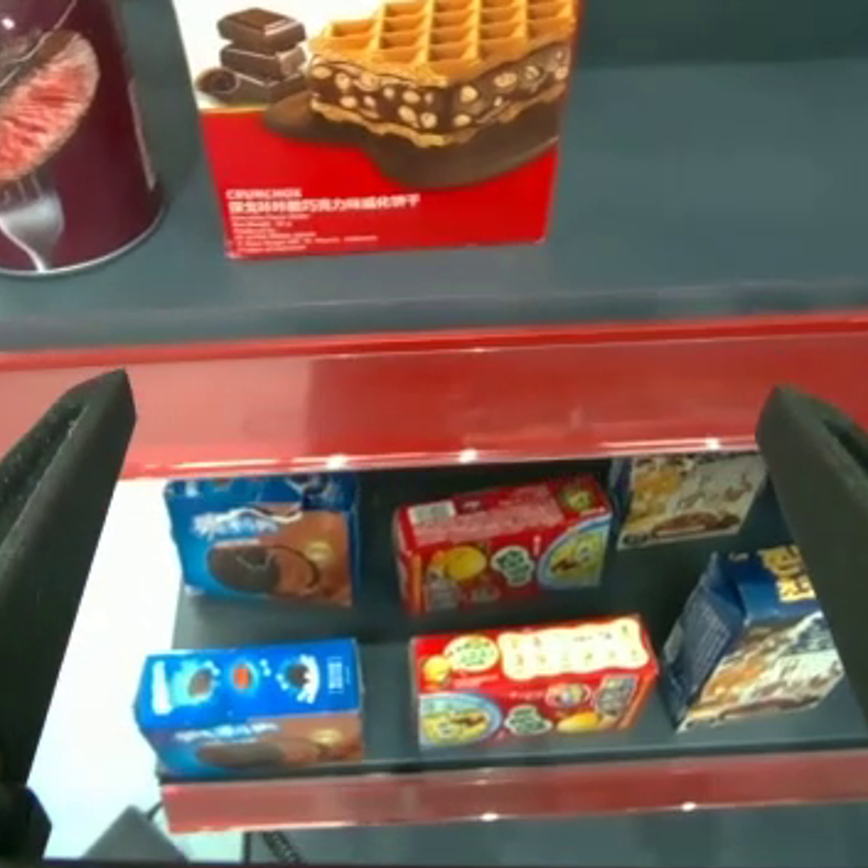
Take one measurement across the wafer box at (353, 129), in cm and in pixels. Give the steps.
Real span ≈ 9.4 cm
Opposite edges: (202, 129), (559, 129)
Span in the image = 559 - 202 = 357 px
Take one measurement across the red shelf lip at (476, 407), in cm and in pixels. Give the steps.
Real span ≈ 3.8 cm
Opposite edges: (472, 331), (479, 459)
Span in the image = sqrt((479 - 472)^2 + (459 - 331)^2) = 128 px
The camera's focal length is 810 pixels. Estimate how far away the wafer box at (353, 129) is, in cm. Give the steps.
Depth = focal length * real span / span in the image = 810 * 9.4 / 357 = 21.3 cm
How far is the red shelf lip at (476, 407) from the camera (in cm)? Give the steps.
Depth = focal length * real span / span in the image = 810 * 3.8 / 128 = 24.0 cm
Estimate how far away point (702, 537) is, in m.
0.615
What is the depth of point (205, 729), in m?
0.474
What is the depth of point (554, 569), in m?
0.573
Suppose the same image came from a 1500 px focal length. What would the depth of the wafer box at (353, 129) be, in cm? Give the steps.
Depth = focal length * real span / span in the image = 1500 * 9.4 / 357 = 39.5 cm
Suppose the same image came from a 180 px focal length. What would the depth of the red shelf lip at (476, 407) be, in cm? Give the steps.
Depth = focal length * real span / span in the image = 180 * 3.8 / 128 = 5.3 cm
